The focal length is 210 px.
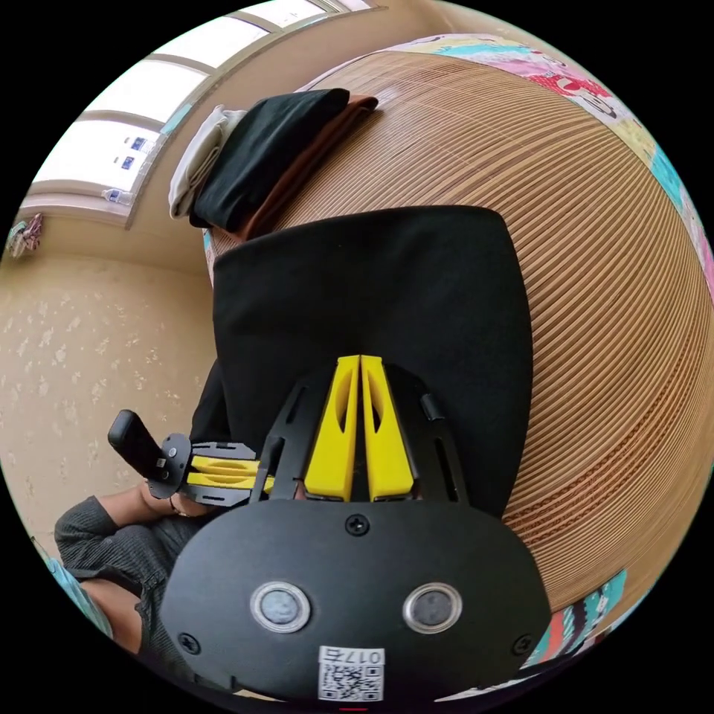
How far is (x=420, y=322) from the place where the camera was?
15.6 cm

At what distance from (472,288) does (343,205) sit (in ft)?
0.63

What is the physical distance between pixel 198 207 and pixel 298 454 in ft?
1.62

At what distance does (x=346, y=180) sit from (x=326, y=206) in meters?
0.05

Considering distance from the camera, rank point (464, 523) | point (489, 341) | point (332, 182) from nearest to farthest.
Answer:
1. point (464, 523)
2. point (489, 341)
3. point (332, 182)

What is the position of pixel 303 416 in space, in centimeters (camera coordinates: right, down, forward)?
(-2.1, 2.1, 8.2)

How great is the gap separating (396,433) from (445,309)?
0.374 feet

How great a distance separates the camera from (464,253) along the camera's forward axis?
13.5 centimetres

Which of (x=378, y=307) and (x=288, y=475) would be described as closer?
(x=288, y=475)

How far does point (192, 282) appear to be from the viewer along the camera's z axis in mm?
1264

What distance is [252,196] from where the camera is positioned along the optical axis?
233mm

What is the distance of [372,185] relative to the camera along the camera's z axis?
19.3 cm

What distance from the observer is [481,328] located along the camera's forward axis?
0.449 ft

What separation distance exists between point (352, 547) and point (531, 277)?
22.4 cm

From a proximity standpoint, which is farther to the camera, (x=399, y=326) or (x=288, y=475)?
(x=399, y=326)

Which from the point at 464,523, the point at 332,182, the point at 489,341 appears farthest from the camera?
the point at 332,182

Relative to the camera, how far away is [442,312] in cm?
14.9

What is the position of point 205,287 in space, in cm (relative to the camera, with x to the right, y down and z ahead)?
(-124.9, -64.3, 138.7)

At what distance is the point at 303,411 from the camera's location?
8.4cm

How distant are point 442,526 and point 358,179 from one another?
0.32m

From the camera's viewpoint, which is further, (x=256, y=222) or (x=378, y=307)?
(x=256, y=222)

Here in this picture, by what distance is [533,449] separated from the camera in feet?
0.47

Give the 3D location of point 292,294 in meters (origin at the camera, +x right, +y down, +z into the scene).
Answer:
(-0.055, -0.062, 0.169)
